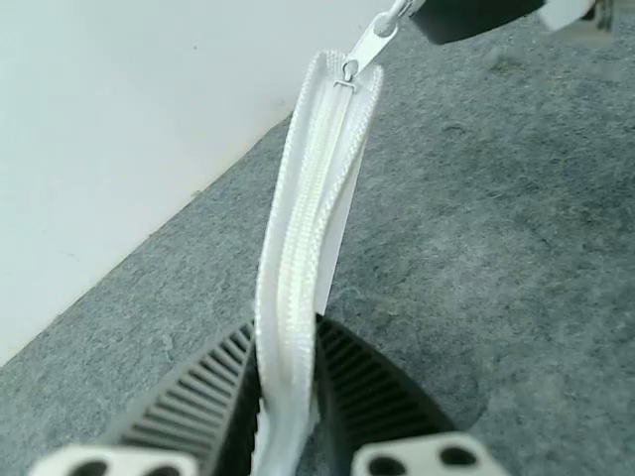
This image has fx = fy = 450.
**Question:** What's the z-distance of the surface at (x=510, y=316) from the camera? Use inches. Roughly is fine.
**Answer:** The camera is separated from the surface at (x=510, y=316) by 10 in.

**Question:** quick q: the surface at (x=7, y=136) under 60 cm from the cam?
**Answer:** Yes.

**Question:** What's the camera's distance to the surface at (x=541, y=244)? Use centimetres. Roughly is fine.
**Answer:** The distance from the camera to the surface at (x=541, y=244) is 26 cm.

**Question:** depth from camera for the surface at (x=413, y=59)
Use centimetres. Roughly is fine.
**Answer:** The distance from the camera to the surface at (x=413, y=59) is 44 cm.

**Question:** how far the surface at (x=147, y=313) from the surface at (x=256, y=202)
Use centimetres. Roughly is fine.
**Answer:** The distance separating the surface at (x=147, y=313) and the surface at (x=256, y=202) is roughly 13 cm.

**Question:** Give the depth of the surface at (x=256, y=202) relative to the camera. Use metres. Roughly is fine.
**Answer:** Measured from the camera, the surface at (x=256, y=202) is 0.40 m away.

